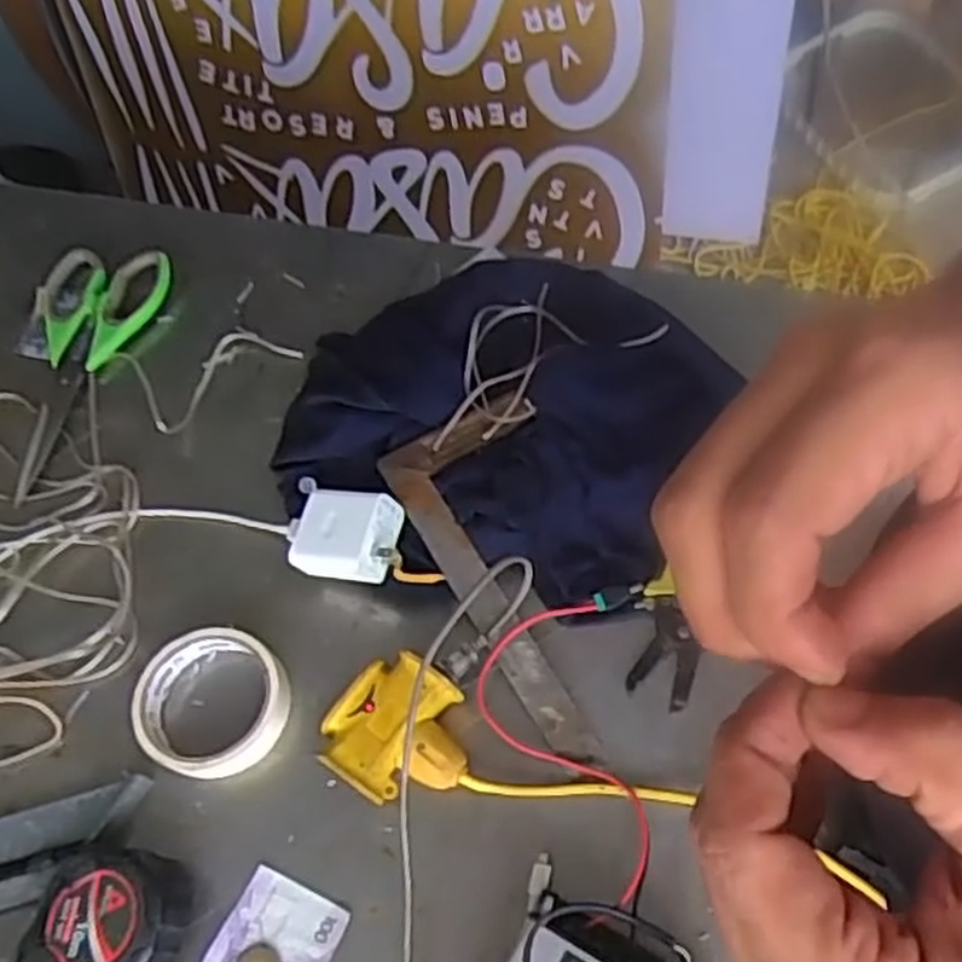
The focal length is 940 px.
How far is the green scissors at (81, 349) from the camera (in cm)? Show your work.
Opposite edges: (173, 266), (16, 485)
Actual size across the view ≈ 20.7 cm
Size in the image = √((173 - 16)² + (485 - 266)²) = 269 px
Distance = focal length · actual size / size in the image = 940 · 20.7 / 269 = 72.3 cm
